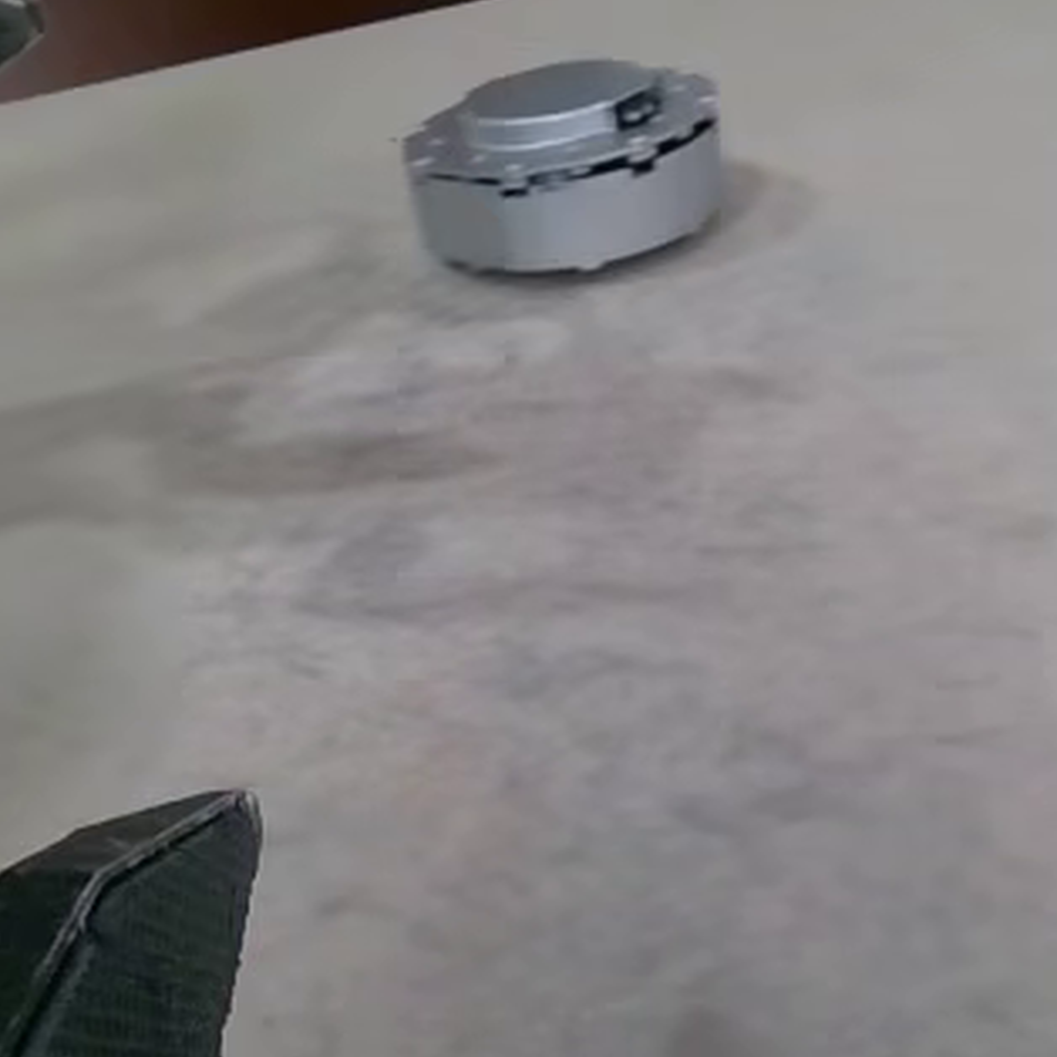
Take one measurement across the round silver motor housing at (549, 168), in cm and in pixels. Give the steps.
Physical size ≈ 9.0 cm
Edges: (405, 168), (722, 168)
Apparent size = 722 − 405 = 317 px
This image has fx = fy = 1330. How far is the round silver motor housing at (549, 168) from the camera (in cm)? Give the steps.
Distance from the camera = focal length × physical size ÷ apparent size = 1330 × 9.0 ÷ 317 = 37.8 cm
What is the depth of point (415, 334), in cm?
36.9
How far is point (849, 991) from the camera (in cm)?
18.1
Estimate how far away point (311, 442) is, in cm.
33.3
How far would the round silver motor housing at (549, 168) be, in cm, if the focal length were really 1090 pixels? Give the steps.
Distance from the camera = focal length × physical size ÷ apparent size = 1090 × 9.0 ÷ 317 = 30.9 cm
